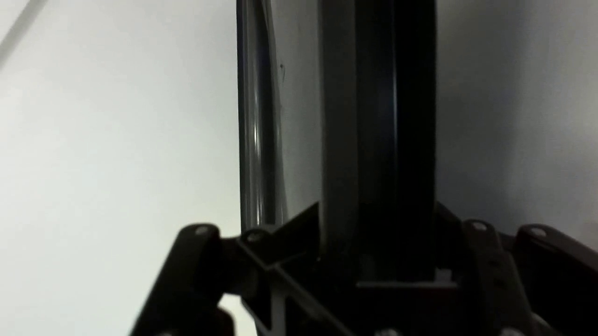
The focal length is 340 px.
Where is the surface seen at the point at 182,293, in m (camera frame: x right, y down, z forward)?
(-0.031, 0.033, 0.090)

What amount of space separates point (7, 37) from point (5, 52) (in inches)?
0.99

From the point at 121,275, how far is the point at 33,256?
0.14 m

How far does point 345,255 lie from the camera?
112 millimetres

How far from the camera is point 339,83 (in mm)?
109

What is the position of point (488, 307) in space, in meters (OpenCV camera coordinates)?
(0.042, 0.032, 0.078)

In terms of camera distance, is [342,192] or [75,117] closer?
[342,192]

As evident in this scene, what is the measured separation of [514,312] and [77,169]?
675 mm

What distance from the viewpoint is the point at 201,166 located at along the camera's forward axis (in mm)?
633

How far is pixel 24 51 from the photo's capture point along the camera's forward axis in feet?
1.91

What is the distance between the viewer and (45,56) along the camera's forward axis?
0.59 meters

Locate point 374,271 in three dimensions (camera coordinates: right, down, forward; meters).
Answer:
(0.026, 0.037, 0.123)

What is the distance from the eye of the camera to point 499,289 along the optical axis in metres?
0.09

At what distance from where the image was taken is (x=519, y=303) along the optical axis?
7.9 cm

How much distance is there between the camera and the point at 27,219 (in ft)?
1.90

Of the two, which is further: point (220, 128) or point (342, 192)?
point (220, 128)

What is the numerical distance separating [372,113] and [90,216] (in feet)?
2.05

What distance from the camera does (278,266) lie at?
0.312 feet

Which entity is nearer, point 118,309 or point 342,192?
point 342,192

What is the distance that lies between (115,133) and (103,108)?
0.05 metres

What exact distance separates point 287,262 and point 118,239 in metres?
0.61
